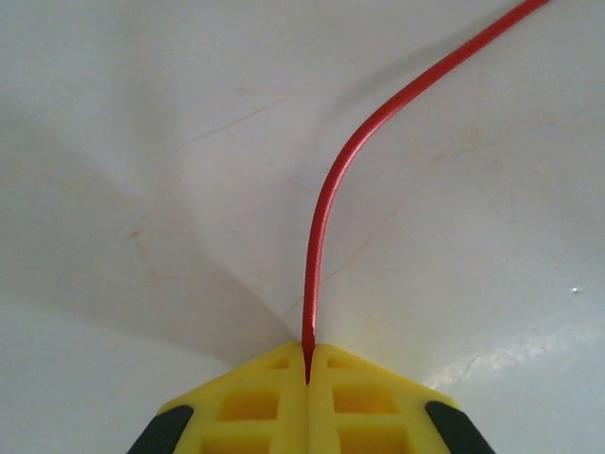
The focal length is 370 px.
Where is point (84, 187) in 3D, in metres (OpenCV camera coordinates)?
(-0.056, -0.010, 0.094)

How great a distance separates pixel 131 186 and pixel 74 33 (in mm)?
41

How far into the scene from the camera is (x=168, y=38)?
0.092m

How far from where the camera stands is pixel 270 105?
0.300 ft

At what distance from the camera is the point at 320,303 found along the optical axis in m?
0.093

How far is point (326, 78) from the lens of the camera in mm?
90

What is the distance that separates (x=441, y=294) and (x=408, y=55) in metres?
0.059

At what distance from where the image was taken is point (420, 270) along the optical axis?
92 mm

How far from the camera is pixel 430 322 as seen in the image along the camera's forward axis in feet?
0.303

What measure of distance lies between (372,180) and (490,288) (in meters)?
0.039

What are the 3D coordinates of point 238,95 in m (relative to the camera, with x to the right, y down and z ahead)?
(-0.016, -0.032, 0.091)

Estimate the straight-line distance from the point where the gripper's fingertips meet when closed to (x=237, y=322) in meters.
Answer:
0.021

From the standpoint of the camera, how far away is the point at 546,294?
9.1 cm

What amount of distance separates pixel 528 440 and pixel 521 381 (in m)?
0.015

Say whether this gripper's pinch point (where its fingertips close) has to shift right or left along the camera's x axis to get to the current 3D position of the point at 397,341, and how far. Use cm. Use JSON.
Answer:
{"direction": "right", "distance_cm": 2.2}

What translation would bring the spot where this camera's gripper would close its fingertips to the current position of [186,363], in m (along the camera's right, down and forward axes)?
(-0.032, 0.000, 0.002)

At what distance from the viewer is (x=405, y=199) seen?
91 mm

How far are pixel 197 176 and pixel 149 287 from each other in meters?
0.031

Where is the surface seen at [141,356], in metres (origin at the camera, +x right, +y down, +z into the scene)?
(-0.042, 0.034, 0.096)

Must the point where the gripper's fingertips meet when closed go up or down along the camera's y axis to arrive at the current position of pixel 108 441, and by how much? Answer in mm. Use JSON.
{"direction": "down", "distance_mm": 22}

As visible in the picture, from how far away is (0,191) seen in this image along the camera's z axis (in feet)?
0.312

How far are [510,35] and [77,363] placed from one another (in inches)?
5.38
